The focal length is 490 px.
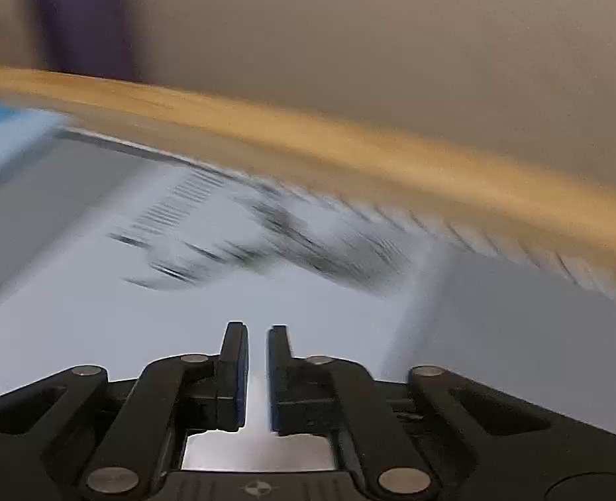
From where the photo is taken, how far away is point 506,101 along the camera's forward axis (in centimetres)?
72.4

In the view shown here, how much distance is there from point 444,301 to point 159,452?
319 millimetres

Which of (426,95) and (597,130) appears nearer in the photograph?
(597,130)

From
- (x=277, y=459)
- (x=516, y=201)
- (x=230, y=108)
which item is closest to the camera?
(x=277, y=459)

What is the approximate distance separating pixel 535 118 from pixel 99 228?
65.6 centimetres

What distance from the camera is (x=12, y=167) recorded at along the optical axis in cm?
54.3

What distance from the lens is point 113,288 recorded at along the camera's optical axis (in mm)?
381

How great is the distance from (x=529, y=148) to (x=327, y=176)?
468mm

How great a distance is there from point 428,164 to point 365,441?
1.264 feet

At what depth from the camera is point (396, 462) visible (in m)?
0.065

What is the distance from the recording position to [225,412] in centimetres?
9.2

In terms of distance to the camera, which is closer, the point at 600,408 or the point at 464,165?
the point at 600,408

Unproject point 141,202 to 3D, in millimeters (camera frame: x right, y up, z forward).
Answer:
(-165, 47, 472)

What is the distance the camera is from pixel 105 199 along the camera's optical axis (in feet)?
1.568

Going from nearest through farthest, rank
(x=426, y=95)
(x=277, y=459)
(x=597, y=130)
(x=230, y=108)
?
1. (x=277, y=459)
2. (x=230, y=108)
3. (x=597, y=130)
4. (x=426, y=95)

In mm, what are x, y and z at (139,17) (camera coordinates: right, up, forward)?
(-360, 505, 948)

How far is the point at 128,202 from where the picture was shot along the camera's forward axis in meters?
0.474

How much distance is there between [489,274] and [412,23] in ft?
1.677

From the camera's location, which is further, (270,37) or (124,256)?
(270,37)

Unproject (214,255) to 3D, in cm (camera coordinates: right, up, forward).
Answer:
(-7.7, -0.4, 40.8)

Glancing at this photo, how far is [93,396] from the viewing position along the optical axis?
78 mm

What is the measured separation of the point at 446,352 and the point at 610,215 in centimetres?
19.2

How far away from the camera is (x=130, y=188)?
49.0cm
